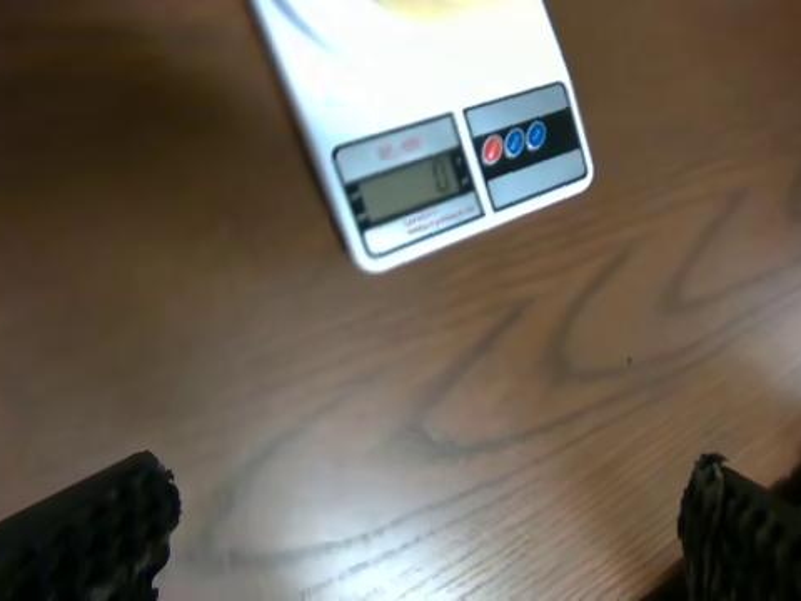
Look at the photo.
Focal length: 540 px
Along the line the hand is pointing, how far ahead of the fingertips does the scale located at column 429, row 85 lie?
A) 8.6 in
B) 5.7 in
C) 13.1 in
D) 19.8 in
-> A
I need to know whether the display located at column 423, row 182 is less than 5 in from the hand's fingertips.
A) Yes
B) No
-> B
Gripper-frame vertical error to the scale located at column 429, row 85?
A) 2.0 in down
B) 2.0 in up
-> B
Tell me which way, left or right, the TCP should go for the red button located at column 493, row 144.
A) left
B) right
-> B
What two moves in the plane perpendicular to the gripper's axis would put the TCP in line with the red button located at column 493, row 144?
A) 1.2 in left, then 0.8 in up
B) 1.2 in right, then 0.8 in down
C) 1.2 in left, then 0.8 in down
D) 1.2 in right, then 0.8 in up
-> D
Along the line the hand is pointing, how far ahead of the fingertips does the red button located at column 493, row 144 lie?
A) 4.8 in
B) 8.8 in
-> B
